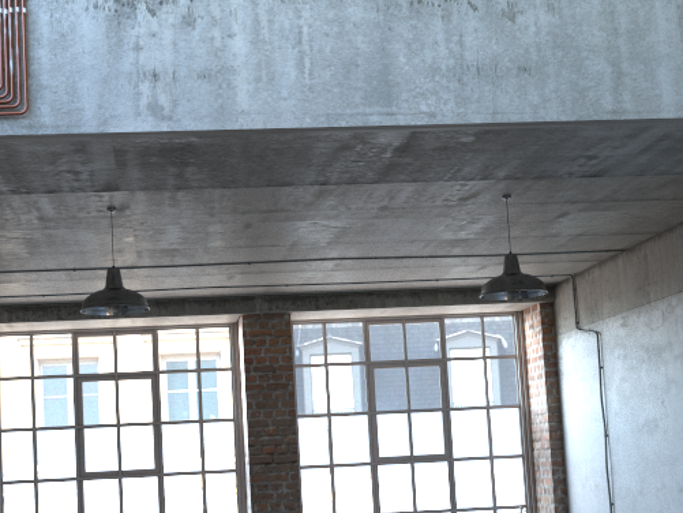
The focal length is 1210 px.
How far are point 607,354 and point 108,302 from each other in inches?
235

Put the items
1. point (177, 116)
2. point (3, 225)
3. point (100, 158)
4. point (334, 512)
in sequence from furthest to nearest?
point (334, 512) → point (3, 225) → point (100, 158) → point (177, 116)

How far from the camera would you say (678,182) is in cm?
914

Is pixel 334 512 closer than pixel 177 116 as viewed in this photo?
No

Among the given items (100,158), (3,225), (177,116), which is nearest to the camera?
(177,116)

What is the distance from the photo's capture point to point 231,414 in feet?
46.4

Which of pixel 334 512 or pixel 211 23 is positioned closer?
pixel 211 23

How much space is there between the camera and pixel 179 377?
14.1 meters

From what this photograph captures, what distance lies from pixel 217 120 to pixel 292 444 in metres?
8.52

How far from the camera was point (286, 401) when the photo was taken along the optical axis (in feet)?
44.2

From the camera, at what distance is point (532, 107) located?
18.1 feet

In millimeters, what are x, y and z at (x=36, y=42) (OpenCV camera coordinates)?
(-1324, -923, 5258)

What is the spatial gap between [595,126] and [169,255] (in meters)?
5.82

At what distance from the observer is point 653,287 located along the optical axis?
11288mm

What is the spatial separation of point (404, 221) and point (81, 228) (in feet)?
8.53

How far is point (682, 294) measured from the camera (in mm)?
10681

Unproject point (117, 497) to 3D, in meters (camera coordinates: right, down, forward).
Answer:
(-2.60, 2.79, 13.77)

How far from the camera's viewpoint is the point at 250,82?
5.37 m

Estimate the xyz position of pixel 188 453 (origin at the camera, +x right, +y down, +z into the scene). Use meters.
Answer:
(-1.79, 2.31, 13.98)

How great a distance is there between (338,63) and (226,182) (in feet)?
3.61

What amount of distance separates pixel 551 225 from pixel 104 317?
208 inches

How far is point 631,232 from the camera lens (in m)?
11.1

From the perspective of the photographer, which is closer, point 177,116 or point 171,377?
point 177,116
